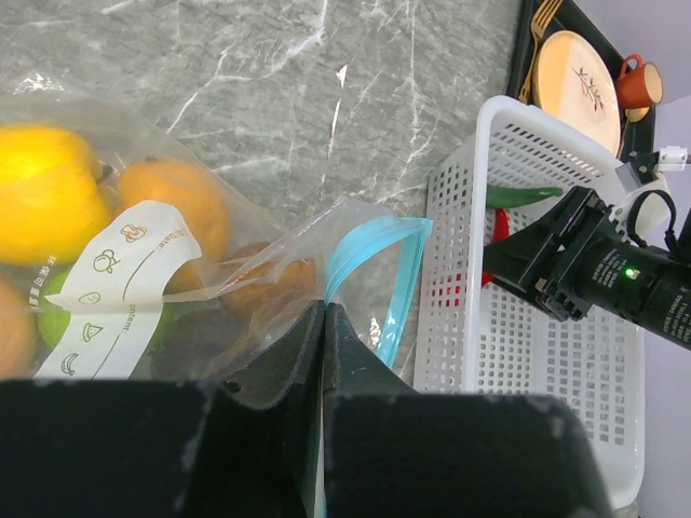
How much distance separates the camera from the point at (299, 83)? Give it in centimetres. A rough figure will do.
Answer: 37 cm or so.
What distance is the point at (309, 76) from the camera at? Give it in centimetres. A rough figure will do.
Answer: Its depth is about 38 cm.
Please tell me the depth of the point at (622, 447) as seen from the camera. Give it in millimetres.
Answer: Somewhere near 430 mm.
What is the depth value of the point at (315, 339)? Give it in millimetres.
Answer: Depth: 108 mm.
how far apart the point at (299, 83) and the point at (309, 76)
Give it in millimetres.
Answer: Close to 14 mm.
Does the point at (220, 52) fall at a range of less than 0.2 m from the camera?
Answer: no
